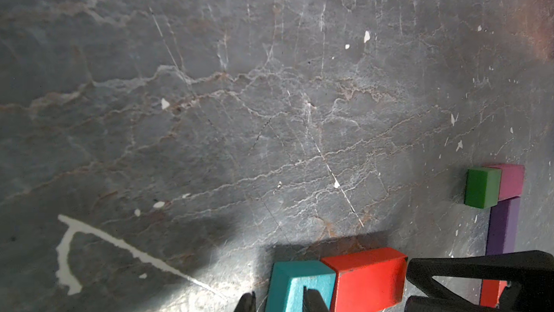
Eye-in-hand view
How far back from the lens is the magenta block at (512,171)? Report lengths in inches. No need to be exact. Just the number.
10
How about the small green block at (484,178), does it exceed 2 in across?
Nope
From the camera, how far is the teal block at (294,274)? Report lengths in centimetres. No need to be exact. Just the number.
12
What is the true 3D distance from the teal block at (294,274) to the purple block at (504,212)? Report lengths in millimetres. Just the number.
252
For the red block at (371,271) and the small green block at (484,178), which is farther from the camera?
small green block
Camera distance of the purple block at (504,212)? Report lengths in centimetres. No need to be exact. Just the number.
25
